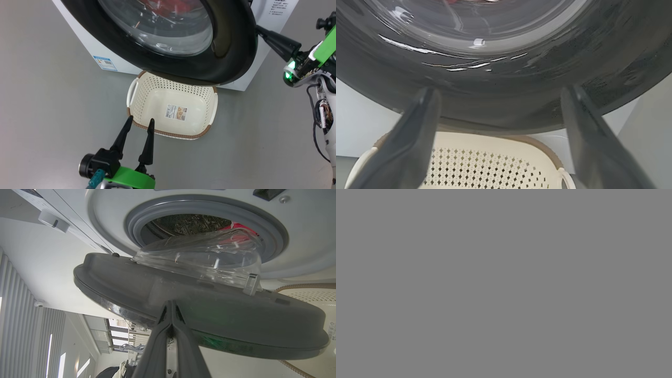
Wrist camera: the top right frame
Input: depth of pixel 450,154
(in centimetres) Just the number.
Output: 55.7
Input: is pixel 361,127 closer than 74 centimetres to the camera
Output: Yes.
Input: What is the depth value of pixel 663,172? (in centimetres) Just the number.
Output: 73.1
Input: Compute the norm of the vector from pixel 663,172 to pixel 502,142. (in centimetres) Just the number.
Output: 43.0
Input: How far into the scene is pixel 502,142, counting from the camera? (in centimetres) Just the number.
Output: 53.1
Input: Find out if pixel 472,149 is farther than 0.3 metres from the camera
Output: Yes.
